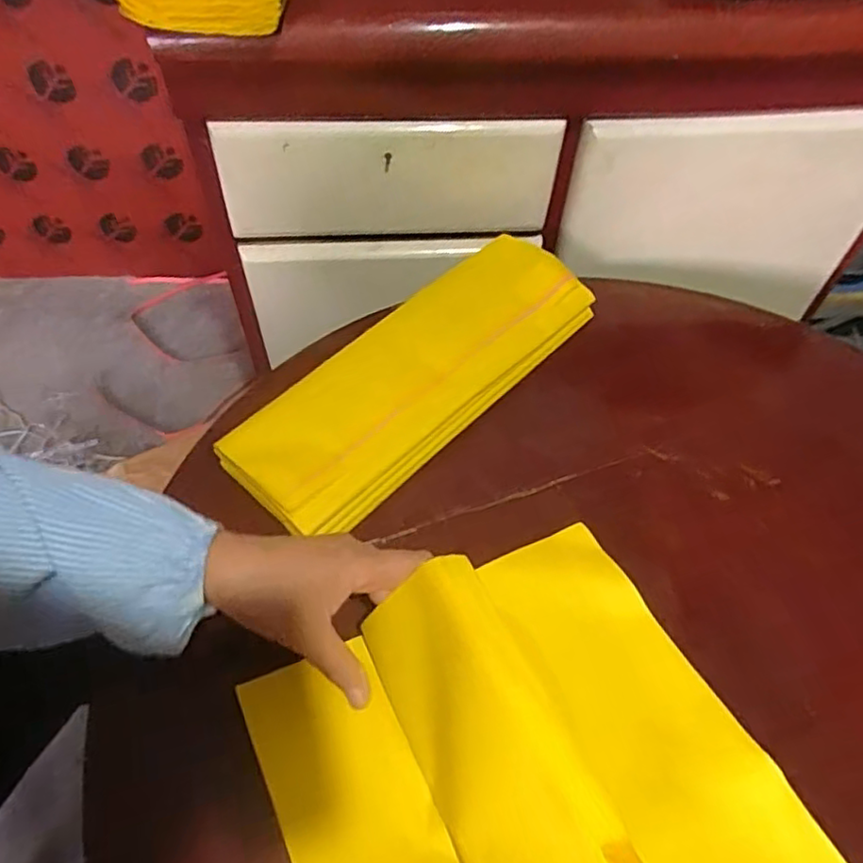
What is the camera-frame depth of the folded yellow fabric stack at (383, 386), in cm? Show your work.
Edge pixels: (258, 503), (570, 272)
Real span across the line of sight ≈ 33.6 cm
Apparent span = √((570 − 258)² + (503 − 272)²) = 388 px
Focal length ≈ 630 px
Depth = focal length × real span / apparent span = 630 × 33.6 / 388 = 54.6 cm
